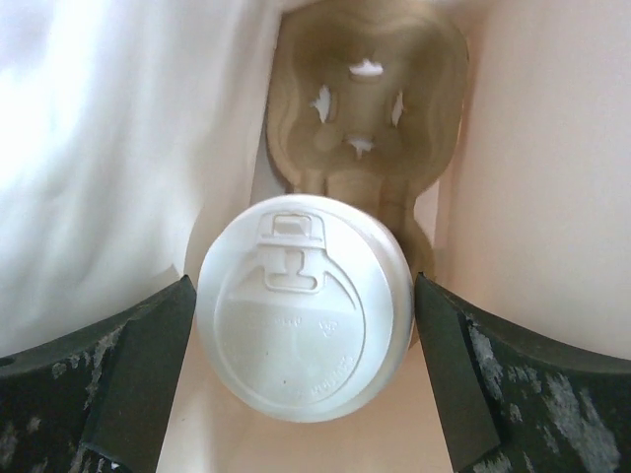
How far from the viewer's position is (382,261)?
131 mm

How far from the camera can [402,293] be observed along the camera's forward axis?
0.134m

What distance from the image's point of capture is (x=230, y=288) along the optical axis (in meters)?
0.137

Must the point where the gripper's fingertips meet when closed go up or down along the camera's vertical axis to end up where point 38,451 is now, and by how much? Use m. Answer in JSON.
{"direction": "down", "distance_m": 0.018}

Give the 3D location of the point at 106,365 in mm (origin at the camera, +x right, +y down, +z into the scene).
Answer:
(-49, 29, 88)

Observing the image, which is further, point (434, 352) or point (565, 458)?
point (434, 352)

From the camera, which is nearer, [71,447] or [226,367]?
[71,447]

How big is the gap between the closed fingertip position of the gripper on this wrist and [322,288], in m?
0.018

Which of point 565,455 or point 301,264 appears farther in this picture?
point 301,264

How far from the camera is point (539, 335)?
90 millimetres

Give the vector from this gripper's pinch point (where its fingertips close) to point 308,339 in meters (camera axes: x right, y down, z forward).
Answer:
(0.003, 0.015, -0.015)

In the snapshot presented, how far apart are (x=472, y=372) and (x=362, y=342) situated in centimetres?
4.3

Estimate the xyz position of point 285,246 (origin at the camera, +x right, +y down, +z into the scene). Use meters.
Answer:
(-0.011, 0.003, 0.134)

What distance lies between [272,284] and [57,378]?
0.072 metres

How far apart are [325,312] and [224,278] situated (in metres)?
0.038

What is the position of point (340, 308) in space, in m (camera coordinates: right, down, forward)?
(0.008, 0.024, 0.132)

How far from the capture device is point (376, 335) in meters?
0.130

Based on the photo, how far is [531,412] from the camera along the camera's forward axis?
6.8 cm

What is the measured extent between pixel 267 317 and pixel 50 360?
0.232 feet

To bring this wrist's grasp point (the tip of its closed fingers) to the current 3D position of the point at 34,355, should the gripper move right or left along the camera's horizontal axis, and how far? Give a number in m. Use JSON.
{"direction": "left", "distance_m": 0.054}

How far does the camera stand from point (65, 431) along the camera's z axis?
0.074 meters

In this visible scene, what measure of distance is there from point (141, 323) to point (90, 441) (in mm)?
31

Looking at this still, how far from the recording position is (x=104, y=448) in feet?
0.284

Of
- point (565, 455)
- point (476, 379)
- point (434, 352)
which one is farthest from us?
point (434, 352)

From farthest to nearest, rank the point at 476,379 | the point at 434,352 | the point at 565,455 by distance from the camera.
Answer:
the point at 434,352
the point at 476,379
the point at 565,455

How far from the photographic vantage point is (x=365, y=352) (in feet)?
0.427

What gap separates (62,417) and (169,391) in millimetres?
53
